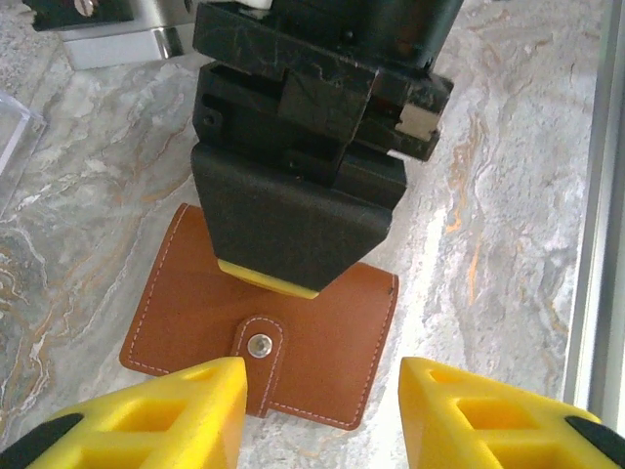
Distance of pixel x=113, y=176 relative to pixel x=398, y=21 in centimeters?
14.9
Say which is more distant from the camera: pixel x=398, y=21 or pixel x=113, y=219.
pixel x=113, y=219
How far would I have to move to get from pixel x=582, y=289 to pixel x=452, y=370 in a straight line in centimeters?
19.1
